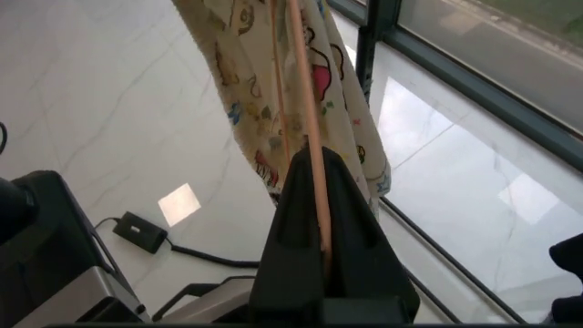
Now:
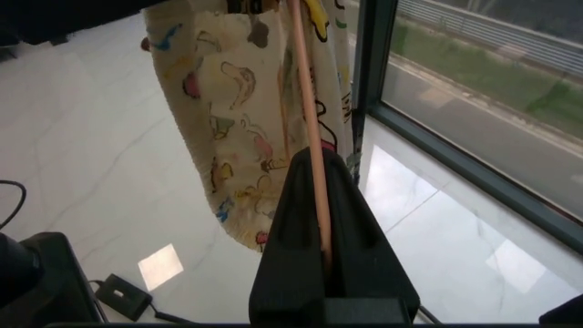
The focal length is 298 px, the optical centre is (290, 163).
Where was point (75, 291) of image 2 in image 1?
[73, 227]
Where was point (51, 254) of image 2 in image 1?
[46, 192]
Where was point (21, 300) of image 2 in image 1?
[22, 236]
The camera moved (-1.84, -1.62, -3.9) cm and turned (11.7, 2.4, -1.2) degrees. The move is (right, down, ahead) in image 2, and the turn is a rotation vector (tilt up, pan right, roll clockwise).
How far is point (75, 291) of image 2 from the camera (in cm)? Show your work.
Match in image 1: (73, 227)
Lens distortion: small
With the camera's turn undone = (73, 227) rotated by (-11.7, -2.4, 1.2) degrees = (35, 293)
Shift in x = 35 - 75 = -40 px
Pixels from centre = 35 - 290 = -255 px
Depth = (focal length * move right - pixels from centre * move ahead) / shift = (298 * (-1.84) - (-255) * (-3.9)) / (-40) = (-548.32 - 994.5) / (-40) = -1542.82 / (-40) = 38.6 cm
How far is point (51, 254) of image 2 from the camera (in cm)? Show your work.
Match in image 1: (46, 192)
Lens distortion: small
With the camera's turn undone = (46, 192) rotated by (-11.7, -2.4, 1.2) degrees = (12, 252)
Shift in x = 12 - 51 = -39 px
Pixels from centre = 12 - 290 = -278 px
Depth = (focal length * move right - pixels from centre * move ahead) / shift = (298 * (-1.84) - (-278) * (-3.9)) / (-39) = (-548.32 - 1084.2) / (-39) = -1632.52 / (-39) = 41.9 cm
